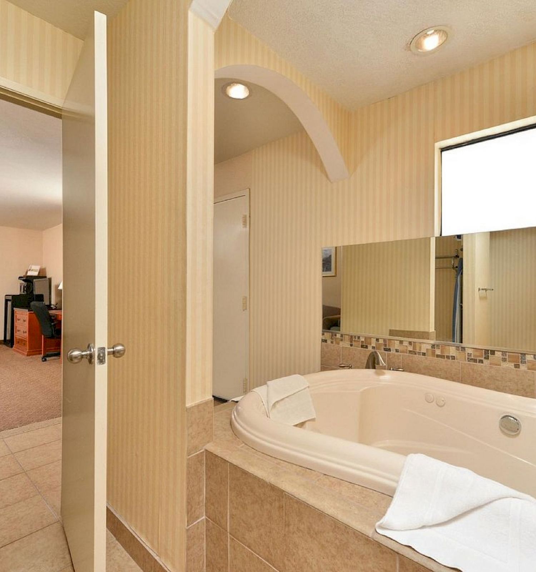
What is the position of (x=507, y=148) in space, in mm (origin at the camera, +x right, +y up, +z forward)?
(1251, 718, 1703)

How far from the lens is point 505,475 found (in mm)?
1428

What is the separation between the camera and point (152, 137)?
1285mm

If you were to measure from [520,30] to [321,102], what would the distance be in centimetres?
96

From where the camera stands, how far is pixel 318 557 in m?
0.84

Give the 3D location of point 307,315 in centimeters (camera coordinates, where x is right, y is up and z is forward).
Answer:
(30, -22, 247)

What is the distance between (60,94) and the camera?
151 cm

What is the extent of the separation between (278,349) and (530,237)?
1.78 m

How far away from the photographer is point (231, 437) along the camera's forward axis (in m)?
1.24

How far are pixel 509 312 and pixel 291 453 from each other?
1401mm

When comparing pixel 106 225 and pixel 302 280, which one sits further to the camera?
pixel 302 280

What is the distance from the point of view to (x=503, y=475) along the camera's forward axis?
1434 mm

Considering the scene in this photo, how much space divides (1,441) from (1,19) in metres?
2.61

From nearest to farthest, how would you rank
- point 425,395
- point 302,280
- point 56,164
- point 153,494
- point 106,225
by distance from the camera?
point 106,225
point 153,494
point 425,395
point 302,280
point 56,164

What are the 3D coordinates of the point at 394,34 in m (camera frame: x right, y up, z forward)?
(0.60, 1.19, 1.54)

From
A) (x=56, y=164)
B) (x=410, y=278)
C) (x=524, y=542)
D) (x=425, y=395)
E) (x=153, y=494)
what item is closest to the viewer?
(x=524, y=542)

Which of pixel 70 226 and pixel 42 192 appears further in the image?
pixel 42 192

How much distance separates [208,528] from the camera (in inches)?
45.5

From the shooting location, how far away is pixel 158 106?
4.08 ft

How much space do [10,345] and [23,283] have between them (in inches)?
48.3

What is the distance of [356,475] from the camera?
3.09ft

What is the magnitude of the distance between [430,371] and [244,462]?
4.29 ft

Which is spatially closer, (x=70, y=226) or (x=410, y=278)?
(x=70, y=226)
